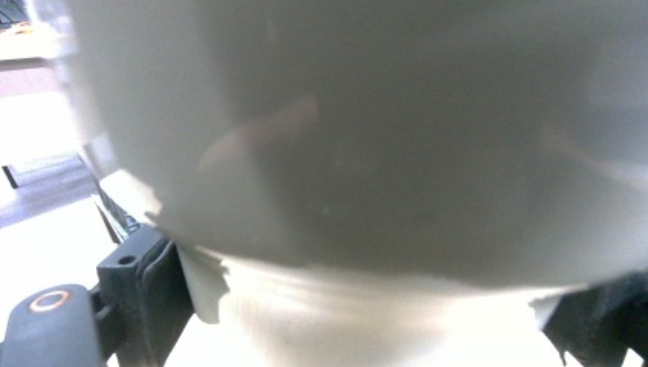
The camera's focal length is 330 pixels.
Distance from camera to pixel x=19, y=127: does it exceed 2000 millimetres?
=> no
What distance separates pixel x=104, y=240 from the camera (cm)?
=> 33.6 centimetres
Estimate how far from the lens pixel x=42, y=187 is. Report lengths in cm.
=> 177.6 centimetres
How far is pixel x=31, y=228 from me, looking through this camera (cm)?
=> 35.6 centimetres
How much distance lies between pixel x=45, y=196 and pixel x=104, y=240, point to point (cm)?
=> 181.2 centimetres
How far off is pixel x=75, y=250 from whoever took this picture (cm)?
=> 32.3 centimetres
